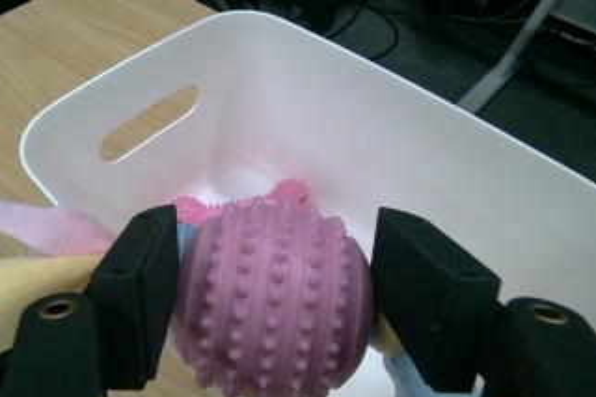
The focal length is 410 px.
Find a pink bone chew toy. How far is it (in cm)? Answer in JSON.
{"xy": [269, 327], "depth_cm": 8.9}
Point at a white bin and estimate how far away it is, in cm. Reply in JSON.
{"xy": [306, 116], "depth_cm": 29.1}
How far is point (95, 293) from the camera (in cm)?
7.1
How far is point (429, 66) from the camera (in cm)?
150.1
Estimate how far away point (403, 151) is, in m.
0.252
